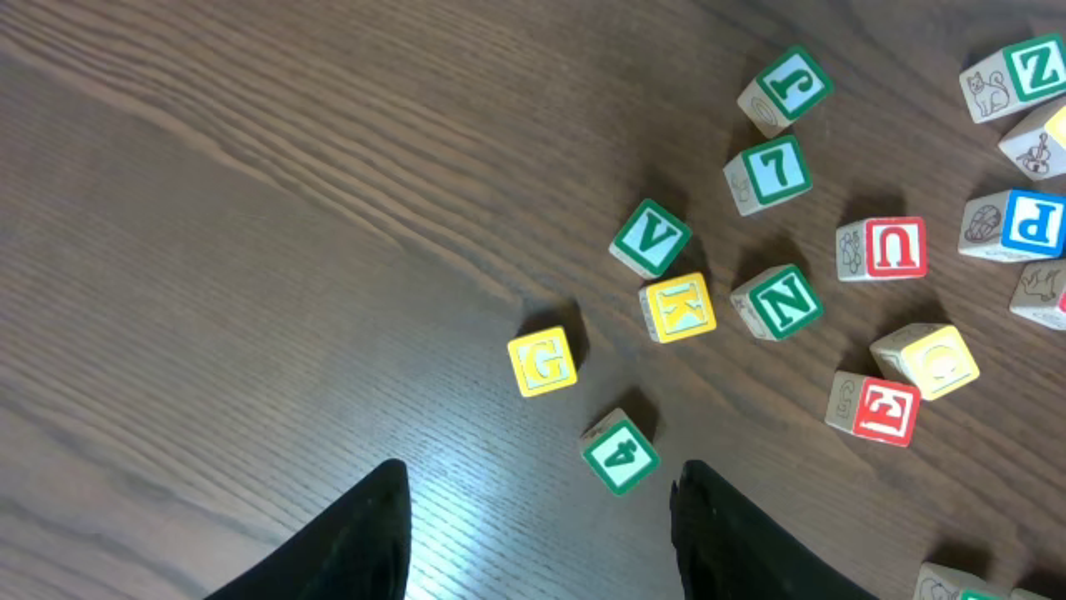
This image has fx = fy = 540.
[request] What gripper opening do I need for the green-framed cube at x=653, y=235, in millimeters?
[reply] 31 mm or so.
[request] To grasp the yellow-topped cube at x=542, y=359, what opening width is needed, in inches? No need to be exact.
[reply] I'd estimate 1 in.
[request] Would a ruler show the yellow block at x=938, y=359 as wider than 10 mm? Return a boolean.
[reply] true
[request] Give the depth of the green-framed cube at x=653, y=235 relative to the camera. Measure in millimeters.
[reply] Depth: 277 mm.
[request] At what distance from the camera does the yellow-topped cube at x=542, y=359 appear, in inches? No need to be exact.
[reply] Estimated at 11 in.
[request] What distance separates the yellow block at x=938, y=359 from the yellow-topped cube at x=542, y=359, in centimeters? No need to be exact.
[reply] Estimated: 20 cm.
